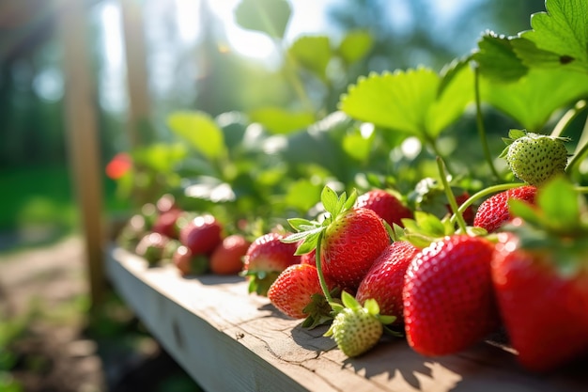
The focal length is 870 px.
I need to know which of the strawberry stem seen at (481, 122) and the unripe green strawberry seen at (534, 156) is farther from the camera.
The strawberry stem.

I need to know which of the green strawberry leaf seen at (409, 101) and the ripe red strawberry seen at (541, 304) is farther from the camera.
The green strawberry leaf.

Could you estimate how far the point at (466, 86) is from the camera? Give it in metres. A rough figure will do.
0.41 m.

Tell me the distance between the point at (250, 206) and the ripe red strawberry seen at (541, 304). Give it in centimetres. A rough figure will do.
32 cm.

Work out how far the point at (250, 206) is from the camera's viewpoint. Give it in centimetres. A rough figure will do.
53 cm.

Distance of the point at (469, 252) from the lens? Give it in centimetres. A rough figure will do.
25 cm.

